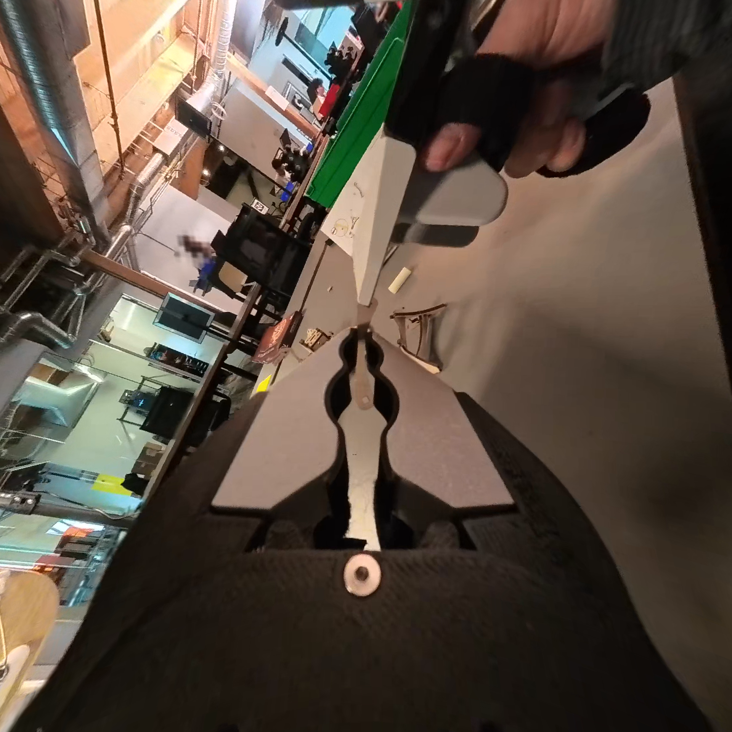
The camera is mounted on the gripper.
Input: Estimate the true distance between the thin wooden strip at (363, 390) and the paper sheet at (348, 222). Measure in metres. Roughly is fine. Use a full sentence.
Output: In the real scene, the thin wooden strip at (363, 390) and the paper sheet at (348, 222) are separated by 0.38m, point to point.
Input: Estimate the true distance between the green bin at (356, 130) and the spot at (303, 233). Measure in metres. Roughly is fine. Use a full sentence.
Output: In the real scene, the green bin at (356, 130) and the spot at (303, 233) are separated by 3.29m, point to point.
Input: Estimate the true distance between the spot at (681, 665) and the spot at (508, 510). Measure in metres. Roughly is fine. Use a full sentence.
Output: In the real scene, the spot at (681, 665) and the spot at (508, 510) are separated by 0.08m, point to point.
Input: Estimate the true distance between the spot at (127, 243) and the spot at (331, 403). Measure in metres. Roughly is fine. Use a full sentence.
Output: In the real scene, the spot at (127, 243) and the spot at (331, 403) are separated by 6.56m, point to point.
